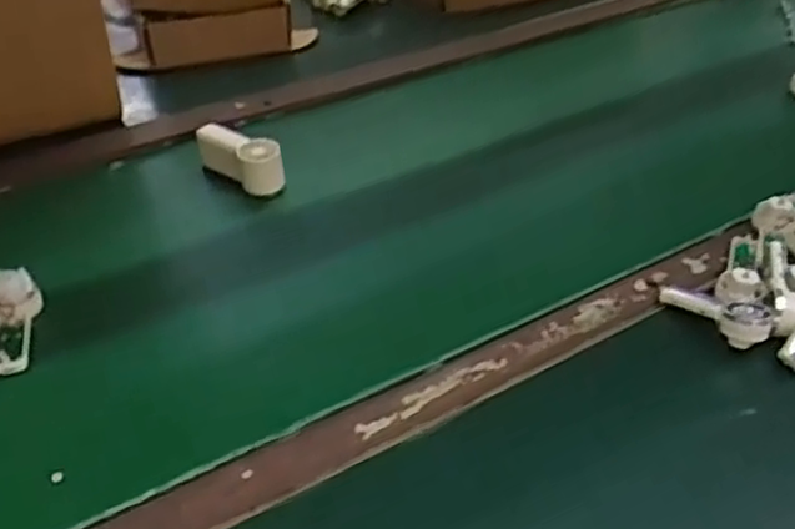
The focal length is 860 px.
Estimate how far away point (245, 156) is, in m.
0.81
